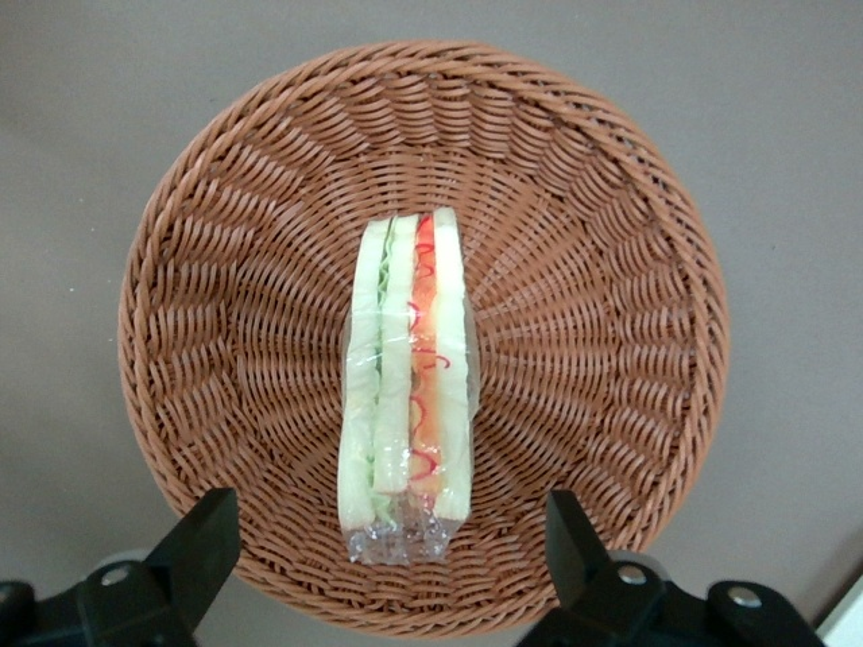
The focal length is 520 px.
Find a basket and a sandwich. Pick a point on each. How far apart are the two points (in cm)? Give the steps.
Basket: at (606, 243), depth ~ 27.3 cm
Sandwich: at (406, 382), depth ~ 20.3 cm
Difference in the image plane ~ 12.0 cm
Depth difference = 27.3 - 20.3 = 7.0 cm
Straight-line distance = sqrt(difference in the image plane**2 + depth difference**2) = sqrt(12.0**2 + 7.0**2) = 13.9 cm
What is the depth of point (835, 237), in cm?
28.5
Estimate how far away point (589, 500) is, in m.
0.28
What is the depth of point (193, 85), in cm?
28.6
